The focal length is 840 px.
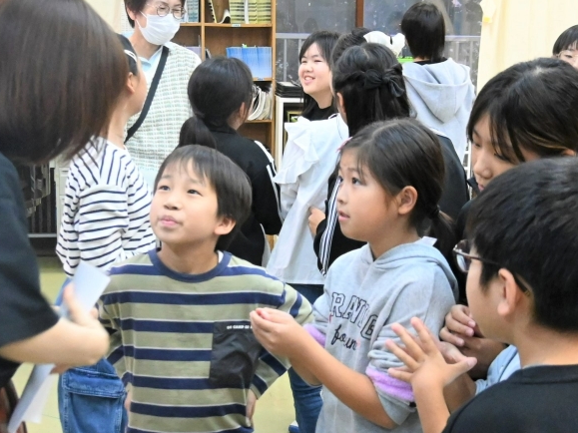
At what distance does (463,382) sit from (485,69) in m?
4.95

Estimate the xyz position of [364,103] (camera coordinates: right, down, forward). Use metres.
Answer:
(0.19, -0.28, 2.12)

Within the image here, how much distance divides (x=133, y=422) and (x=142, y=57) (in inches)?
75.8

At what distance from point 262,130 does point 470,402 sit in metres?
5.23

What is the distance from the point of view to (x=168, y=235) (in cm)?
162

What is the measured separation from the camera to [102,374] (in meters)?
1.86

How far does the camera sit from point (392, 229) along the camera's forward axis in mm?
1564

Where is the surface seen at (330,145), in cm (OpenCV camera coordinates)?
(12, -21, 249)

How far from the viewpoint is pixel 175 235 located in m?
1.62

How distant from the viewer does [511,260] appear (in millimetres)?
1030

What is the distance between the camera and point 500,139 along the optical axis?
1.47 meters

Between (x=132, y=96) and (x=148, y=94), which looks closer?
(x=132, y=96)

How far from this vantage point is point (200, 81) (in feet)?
8.18

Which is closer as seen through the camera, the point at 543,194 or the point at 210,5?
the point at 543,194

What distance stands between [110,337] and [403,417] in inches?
23.6

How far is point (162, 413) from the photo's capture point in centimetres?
160

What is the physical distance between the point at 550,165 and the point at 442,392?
424 mm

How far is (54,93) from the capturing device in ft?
3.55

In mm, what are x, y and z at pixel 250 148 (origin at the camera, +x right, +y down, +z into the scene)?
(-117, -205, 2511)

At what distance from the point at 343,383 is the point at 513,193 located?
51 cm

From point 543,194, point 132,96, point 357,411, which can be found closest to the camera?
point 543,194

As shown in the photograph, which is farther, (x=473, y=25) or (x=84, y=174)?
(x=473, y=25)

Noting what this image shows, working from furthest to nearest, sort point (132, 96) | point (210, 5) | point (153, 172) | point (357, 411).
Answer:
point (210, 5), point (153, 172), point (132, 96), point (357, 411)
